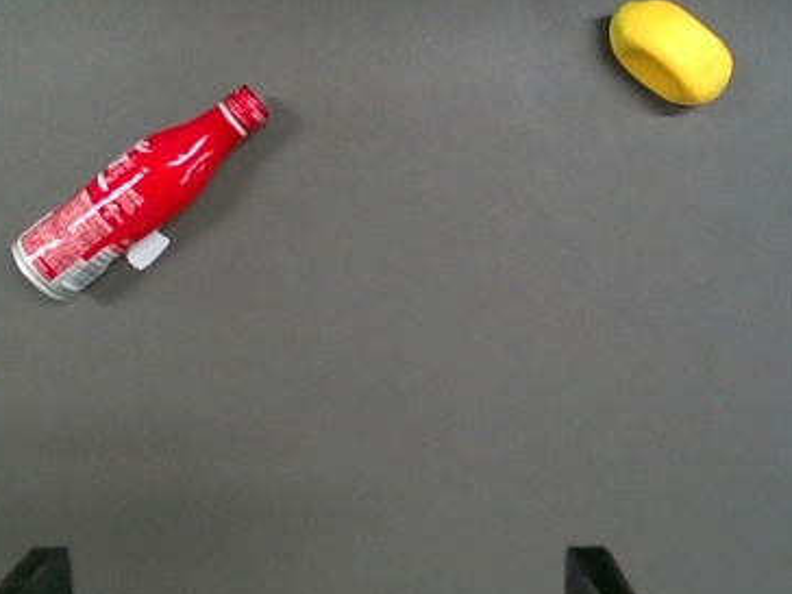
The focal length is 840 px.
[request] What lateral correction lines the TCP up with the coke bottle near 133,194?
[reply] Left: 14 cm
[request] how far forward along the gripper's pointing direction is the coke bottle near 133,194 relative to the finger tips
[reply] 39 cm
